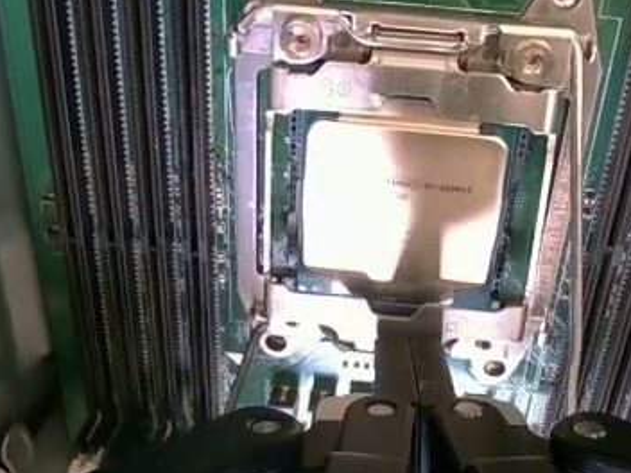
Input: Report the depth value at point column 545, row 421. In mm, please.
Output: 186 millimetres
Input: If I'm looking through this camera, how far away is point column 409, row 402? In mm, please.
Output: 126 millimetres
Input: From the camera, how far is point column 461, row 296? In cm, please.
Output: 16.5 centimetres
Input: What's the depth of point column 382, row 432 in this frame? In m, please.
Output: 0.107 metres
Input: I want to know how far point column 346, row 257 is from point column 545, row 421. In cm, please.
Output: 7.3 centimetres
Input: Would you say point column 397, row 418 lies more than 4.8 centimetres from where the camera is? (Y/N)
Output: Y
